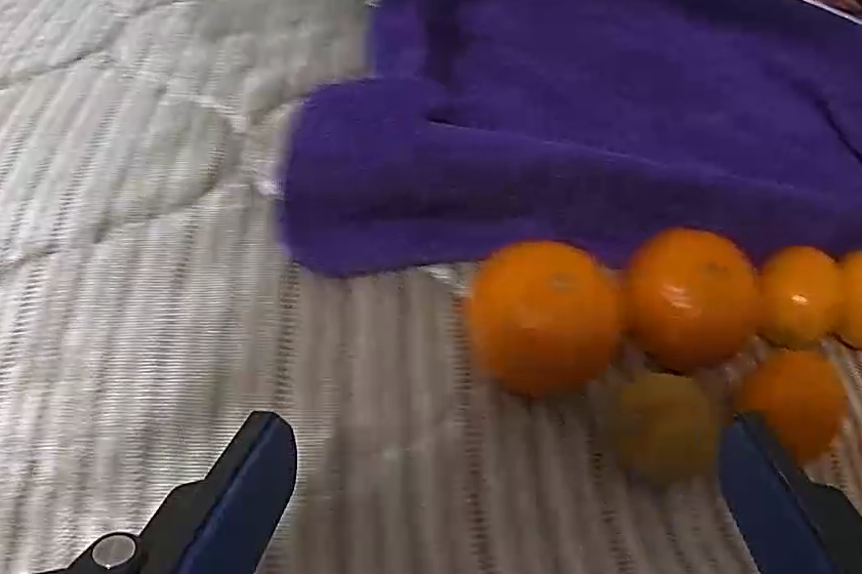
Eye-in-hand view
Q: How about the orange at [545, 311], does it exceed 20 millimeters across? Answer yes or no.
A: yes
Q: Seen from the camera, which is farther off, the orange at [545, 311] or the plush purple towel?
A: Probably the plush purple towel.
